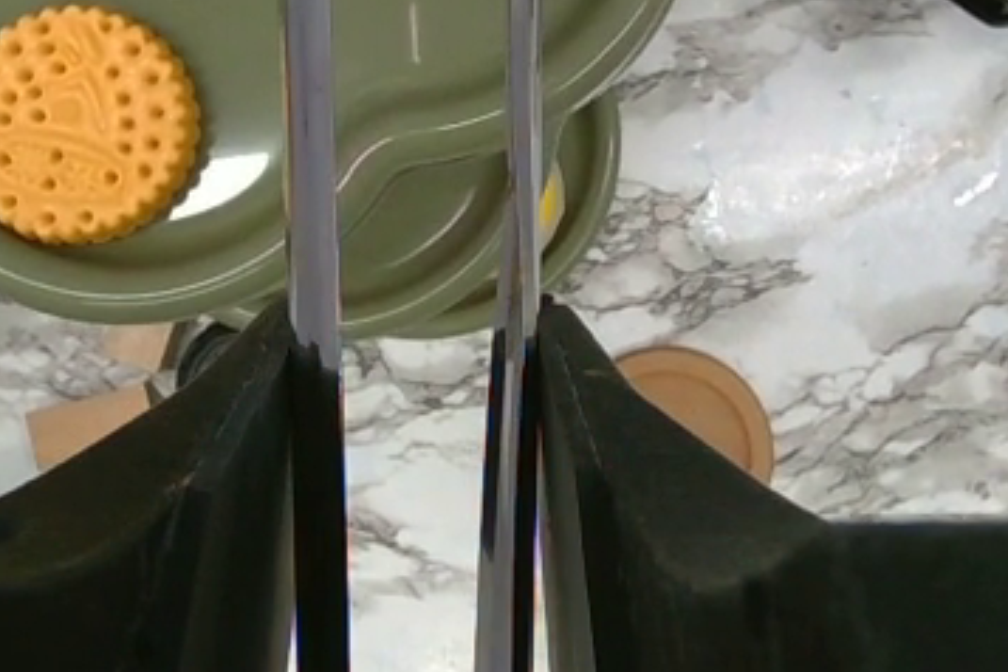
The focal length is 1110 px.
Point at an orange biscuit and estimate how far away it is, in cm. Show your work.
Position in the image: (74, 111)
Endpoints: (76, 7), (76, 244)
Apparent size = 244 - 7 = 237 px
Physical size ≈ 4.7 cm
Depth = focal length · physical size / apparent size = 1110 · 4.7 / 237 = 22.0 cm
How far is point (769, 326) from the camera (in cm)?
47.5
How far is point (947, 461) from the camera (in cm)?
47.3
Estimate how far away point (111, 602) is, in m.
0.067
